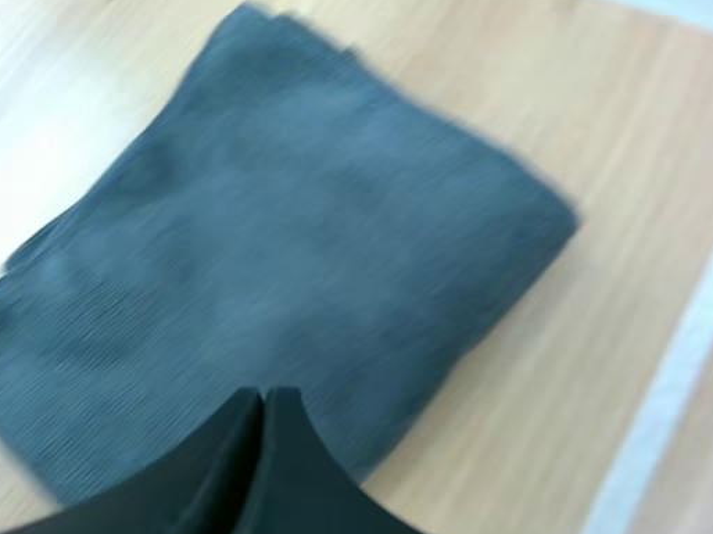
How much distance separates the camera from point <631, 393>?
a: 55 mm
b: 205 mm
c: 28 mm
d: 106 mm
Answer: b
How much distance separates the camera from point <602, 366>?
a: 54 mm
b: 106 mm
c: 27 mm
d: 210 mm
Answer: d
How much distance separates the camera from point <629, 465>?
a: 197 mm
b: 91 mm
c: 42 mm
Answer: a
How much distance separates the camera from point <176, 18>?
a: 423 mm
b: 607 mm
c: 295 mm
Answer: c
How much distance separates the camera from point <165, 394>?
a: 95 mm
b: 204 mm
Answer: b
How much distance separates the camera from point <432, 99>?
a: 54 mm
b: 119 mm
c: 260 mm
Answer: c
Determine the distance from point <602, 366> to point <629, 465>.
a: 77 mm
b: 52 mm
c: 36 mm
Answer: c
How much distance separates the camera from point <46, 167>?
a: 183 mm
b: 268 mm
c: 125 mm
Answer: b
